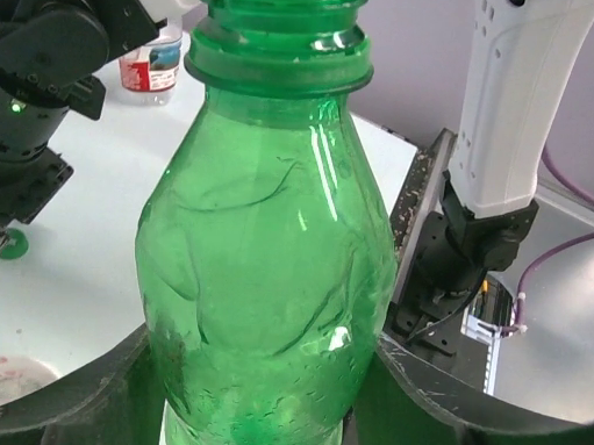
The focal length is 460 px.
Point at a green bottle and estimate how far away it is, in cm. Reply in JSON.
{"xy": [266, 262], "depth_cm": 8.3}
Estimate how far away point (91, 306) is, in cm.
40.4
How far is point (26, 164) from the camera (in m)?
0.319
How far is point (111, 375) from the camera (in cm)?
9.5
